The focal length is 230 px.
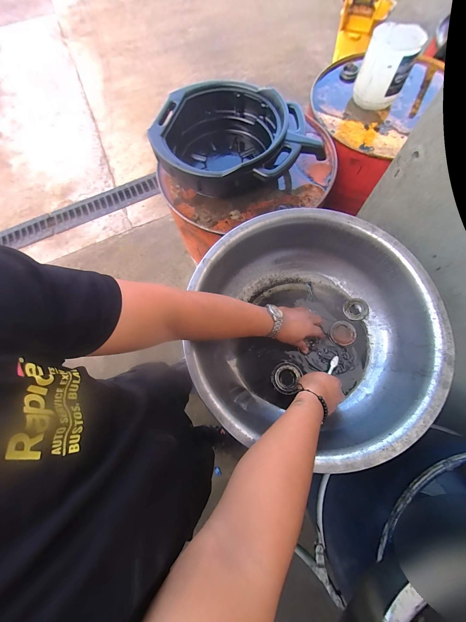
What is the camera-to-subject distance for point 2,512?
0.444ft

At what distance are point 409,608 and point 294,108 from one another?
990 mm

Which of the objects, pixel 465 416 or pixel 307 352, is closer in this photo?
pixel 307 352

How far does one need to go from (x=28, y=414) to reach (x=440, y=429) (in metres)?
0.95

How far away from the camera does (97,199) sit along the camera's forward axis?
70.28 inches

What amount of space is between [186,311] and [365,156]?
2.639 ft

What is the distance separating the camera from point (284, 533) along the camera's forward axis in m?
0.23

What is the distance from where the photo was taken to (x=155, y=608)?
18.1cm

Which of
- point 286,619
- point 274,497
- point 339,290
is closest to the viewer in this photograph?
point 274,497

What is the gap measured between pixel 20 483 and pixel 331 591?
2.896 ft

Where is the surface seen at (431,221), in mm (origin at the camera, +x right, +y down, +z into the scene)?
(491, -221, 572)

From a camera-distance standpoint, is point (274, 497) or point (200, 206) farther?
point (200, 206)

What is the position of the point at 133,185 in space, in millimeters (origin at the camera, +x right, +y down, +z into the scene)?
(-785, -995, 1825)

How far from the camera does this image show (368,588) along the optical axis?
346 millimetres

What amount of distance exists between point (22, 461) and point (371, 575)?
1.699ft

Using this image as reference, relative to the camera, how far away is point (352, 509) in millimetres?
563

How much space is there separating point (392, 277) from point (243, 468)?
48.2cm

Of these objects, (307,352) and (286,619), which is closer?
(307,352)

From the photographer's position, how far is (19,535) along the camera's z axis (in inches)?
5.30

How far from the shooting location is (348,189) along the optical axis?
2.836ft

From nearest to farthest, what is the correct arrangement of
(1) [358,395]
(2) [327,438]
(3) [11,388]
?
(3) [11,388] < (2) [327,438] < (1) [358,395]

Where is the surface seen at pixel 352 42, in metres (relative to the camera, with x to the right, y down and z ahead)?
(0.882, -1.985, 1.708)

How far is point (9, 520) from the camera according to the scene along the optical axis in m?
0.14
